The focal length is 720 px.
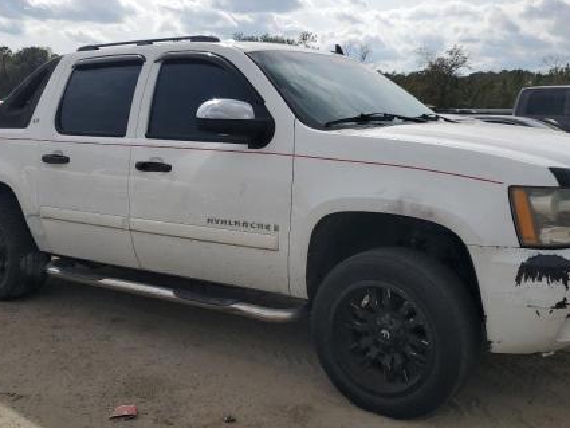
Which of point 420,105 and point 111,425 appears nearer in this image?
point 111,425

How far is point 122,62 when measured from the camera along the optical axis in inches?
192

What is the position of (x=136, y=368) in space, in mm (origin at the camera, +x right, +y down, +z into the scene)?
(-896, 928, 4307)

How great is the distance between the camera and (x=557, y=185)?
3.19 meters

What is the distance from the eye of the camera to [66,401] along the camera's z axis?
383 centimetres

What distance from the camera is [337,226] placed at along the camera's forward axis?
12.4 feet

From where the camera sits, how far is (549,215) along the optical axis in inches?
126

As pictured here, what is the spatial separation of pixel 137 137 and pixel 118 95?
0.43 meters

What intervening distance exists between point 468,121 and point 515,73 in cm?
2569

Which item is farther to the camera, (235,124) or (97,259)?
(97,259)

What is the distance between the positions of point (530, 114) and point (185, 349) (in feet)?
33.4

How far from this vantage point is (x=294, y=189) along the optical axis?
3.81 m

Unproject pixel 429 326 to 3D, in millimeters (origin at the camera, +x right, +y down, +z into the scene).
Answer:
(682, 530, 3375)

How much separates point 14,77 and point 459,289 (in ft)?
160

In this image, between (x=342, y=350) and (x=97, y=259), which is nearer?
(x=342, y=350)

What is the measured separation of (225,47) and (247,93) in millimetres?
381

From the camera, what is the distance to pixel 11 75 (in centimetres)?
4880

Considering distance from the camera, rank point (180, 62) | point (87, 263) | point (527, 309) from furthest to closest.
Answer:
point (87, 263), point (180, 62), point (527, 309)

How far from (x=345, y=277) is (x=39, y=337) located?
7.74 feet

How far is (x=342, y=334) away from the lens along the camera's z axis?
3.69 meters

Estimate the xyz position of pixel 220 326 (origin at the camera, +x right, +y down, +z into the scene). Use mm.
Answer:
(-455, 796, 5073)

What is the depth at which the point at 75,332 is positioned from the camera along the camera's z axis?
16.3 ft

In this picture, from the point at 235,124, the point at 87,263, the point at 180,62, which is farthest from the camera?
the point at 87,263
